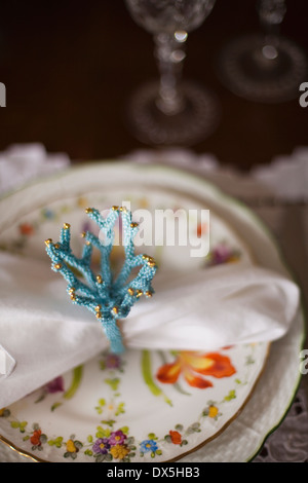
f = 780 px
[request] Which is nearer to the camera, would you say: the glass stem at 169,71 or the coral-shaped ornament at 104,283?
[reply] The coral-shaped ornament is closest.
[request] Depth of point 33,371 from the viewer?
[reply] Point 33,371 sits about 0.445 meters away.
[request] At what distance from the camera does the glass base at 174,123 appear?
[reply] About 0.665 meters.
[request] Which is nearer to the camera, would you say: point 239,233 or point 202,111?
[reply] Point 239,233.
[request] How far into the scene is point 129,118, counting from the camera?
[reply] Close to 0.655 meters.
